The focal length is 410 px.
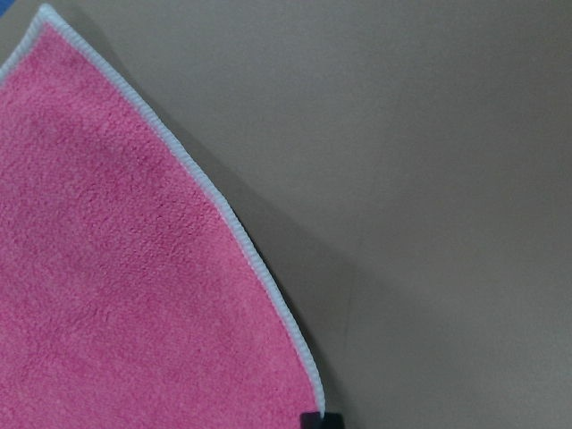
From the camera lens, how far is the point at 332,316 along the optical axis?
0.204 meters

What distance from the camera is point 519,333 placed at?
0.625 feet

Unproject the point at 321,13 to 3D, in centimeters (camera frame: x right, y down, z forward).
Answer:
(1.6, -9.1, 18.8)

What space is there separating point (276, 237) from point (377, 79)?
0.289ft

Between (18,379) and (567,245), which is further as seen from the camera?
(18,379)

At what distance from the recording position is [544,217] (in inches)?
7.19

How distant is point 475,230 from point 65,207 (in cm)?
19.4

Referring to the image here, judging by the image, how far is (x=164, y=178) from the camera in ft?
0.643

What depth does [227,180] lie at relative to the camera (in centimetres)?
20.5

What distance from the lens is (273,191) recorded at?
20.2cm

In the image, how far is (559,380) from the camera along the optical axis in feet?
0.623

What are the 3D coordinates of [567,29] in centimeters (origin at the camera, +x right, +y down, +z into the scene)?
(11.8, -7.7, 17.2)

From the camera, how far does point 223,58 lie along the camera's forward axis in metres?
0.198

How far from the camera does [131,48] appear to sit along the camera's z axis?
0.672 feet

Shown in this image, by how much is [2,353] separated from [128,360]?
0.068 m

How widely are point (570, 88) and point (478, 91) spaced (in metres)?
0.037

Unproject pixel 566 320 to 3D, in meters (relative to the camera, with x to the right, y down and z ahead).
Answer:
(0.127, 0.049, 0.186)

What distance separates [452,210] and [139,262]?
0.489 feet

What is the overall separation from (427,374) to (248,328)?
3.54 inches

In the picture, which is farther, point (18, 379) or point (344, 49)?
point (18, 379)
